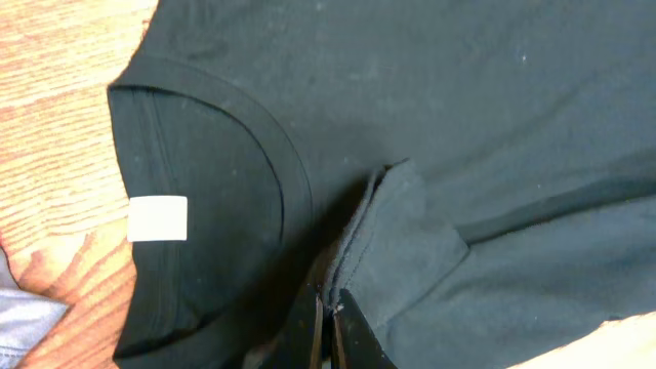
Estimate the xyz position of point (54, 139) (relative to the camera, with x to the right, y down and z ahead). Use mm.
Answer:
(-174, -29, 209)

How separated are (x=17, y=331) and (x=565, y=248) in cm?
35.5

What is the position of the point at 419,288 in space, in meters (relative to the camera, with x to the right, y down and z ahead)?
(0.063, 0.073, 0.234)

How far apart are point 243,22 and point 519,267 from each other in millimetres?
271

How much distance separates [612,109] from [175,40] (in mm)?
354

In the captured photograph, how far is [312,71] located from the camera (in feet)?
0.783

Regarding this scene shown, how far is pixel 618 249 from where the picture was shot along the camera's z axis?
270 mm

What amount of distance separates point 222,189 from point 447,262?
16.6 cm

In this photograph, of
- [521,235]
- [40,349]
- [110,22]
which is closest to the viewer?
[40,349]

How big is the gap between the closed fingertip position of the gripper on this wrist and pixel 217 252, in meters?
0.141

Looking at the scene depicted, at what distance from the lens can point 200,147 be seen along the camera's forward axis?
221mm

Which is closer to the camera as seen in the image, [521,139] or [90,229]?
[90,229]

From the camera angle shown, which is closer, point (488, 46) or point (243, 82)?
point (243, 82)

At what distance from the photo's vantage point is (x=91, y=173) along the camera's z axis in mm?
211

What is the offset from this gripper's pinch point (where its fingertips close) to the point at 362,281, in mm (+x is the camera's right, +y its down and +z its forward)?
(23, 32, 131)

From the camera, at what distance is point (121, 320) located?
8.07 inches

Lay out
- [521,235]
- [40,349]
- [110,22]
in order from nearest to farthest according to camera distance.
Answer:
[40,349] < [110,22] < [521,235]

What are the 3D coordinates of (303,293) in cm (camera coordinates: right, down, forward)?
(-0.7, 2.8, 8.6)

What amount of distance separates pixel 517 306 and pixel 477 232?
63mm

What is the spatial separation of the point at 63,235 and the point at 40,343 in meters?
0.064

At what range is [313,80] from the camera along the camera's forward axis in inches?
9.39

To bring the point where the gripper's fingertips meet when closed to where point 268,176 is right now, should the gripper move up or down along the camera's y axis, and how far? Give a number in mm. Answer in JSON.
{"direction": "up", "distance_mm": 40}

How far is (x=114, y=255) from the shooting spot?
0.683 ft

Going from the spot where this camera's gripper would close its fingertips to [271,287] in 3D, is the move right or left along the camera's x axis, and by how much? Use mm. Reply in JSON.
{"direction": "left", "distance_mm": 38}

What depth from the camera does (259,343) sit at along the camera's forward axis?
0.698ft

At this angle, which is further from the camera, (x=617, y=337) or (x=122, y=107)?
(x=617, y=337)

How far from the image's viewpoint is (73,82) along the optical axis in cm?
21.4
